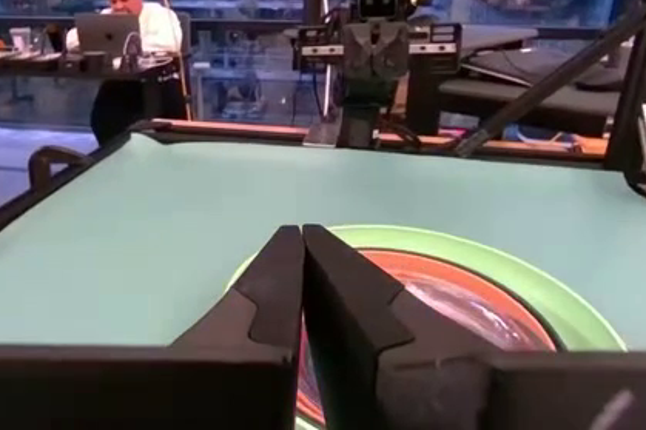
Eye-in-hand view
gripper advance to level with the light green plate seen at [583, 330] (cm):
18
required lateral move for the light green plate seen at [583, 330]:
right
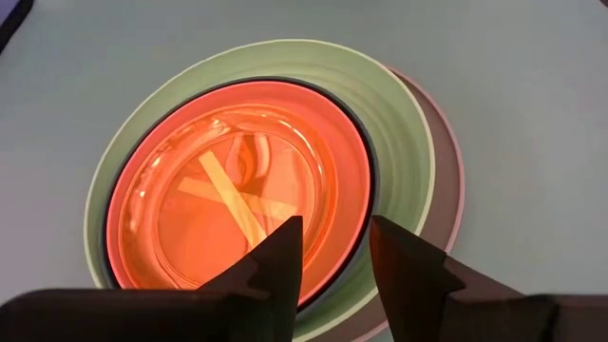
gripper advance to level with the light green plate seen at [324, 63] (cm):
19
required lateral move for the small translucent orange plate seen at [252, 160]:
left
